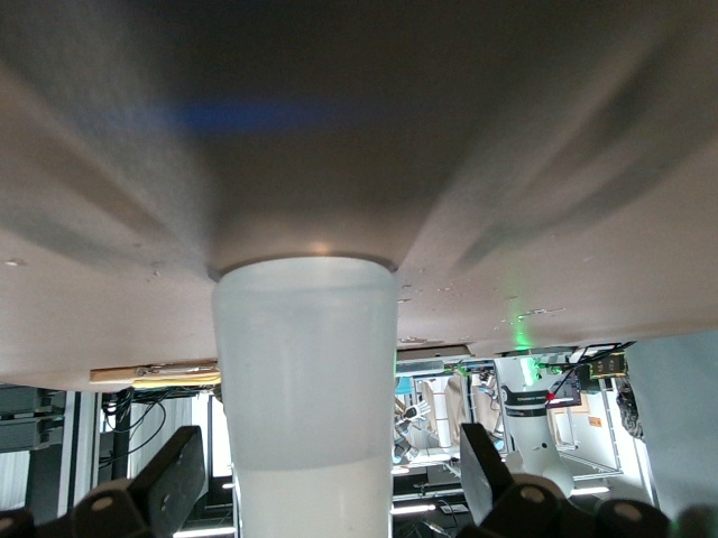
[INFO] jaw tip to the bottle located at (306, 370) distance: 4.0 cm.
